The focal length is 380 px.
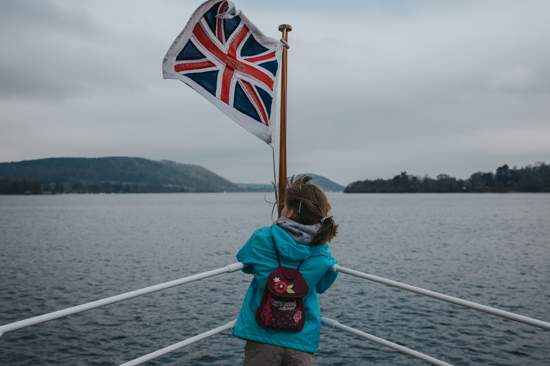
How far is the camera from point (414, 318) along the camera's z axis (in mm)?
12190

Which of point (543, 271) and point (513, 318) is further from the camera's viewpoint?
point (543, 271)

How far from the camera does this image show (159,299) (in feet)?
47.5

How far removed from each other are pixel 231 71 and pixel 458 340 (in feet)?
33.8

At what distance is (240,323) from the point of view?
2.50 metres

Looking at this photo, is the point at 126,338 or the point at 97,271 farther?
the point at 97,271

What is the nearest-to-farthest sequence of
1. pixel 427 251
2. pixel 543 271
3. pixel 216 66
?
1. pixel 216 66
2. pixel 543 271
3. pixel 427 251

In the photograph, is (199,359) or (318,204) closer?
(318,204)

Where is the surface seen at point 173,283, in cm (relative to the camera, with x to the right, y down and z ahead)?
(-73, 73, 280)

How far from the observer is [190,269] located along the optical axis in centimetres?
2079

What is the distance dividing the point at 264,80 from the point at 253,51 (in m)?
0.34

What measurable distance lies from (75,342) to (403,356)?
889cm

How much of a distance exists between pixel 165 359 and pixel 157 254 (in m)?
16.5

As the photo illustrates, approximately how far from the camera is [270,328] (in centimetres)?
241

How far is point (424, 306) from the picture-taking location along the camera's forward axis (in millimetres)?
13516

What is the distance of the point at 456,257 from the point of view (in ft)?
78.3

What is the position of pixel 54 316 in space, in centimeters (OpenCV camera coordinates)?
(-125, 76, 221)

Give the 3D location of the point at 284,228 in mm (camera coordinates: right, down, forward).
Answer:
(64, 296, 2457)

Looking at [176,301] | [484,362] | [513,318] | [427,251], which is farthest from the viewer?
[427,251]

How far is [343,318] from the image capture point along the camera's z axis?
12292mm

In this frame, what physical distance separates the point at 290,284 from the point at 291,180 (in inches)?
29.0

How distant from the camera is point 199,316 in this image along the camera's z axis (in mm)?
12436

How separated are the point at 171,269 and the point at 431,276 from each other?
13.5m
